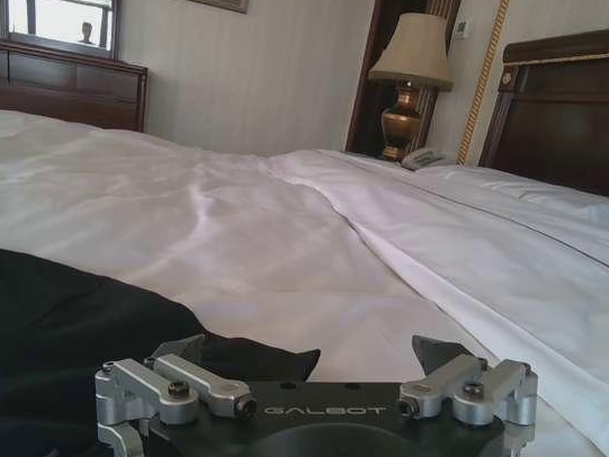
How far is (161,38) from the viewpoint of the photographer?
9.841ft

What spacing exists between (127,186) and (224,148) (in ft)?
8.98

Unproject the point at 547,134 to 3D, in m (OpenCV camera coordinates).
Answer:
(0.885, -0.342, 1.635)

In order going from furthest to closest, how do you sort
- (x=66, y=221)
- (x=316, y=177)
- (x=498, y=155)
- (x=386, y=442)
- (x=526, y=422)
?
(x=498, y=155) > (x=316, y=177) > (x=66, y=221) > (x=526, y=422) > (x=386, y=442)

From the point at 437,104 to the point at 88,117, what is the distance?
2017mm

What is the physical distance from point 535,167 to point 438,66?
0.74m

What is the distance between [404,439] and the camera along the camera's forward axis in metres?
0.11

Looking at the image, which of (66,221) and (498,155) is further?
(498,155)

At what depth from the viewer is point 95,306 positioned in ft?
1.00

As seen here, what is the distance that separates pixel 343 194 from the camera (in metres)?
0.75

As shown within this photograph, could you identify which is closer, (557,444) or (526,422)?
(526,422)

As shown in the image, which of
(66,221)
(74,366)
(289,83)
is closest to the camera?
(74,366)

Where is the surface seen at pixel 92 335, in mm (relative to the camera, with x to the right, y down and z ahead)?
(-131, 67, 264)

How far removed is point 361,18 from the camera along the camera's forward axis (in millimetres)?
3332

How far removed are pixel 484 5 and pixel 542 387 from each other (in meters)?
2.26

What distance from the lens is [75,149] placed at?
0.90 metres

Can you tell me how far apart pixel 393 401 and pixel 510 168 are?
186.8cm

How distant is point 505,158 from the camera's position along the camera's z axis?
182.5 cm

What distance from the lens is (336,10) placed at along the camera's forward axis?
326.5 cm

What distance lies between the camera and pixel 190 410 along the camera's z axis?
11.8 centimetres

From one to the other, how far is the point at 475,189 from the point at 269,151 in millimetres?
2700

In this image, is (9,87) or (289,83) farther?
(289,83)

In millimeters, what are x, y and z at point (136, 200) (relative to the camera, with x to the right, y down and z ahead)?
(-228, -37, 590)
